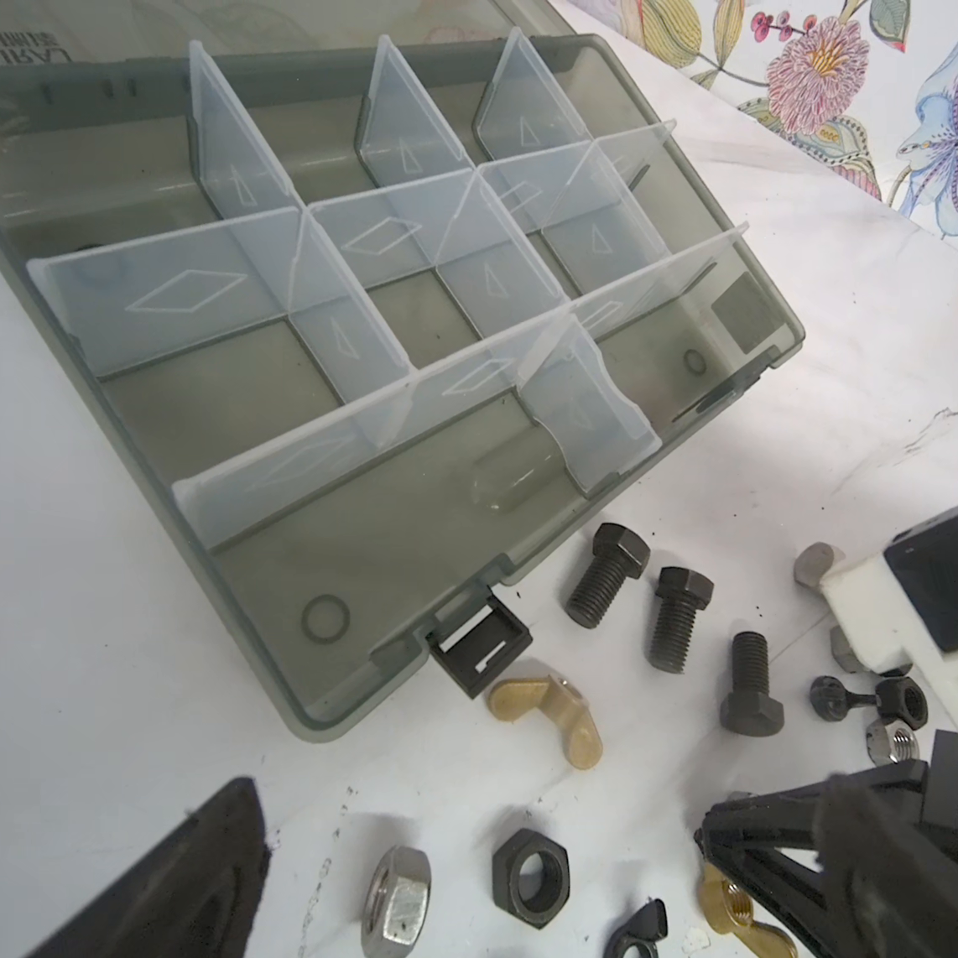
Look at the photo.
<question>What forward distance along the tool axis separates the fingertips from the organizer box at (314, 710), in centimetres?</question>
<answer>4.5 cm.</answer>
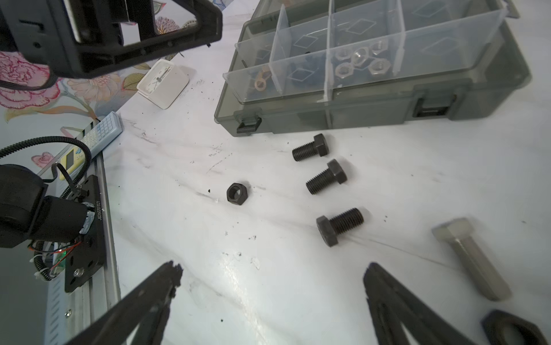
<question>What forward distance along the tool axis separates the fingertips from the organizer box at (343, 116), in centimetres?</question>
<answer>14.9 cm.</answer>
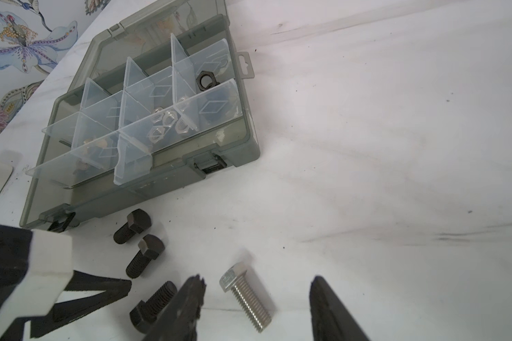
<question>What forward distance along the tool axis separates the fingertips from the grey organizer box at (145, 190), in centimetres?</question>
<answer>15.5 cm.</answer>
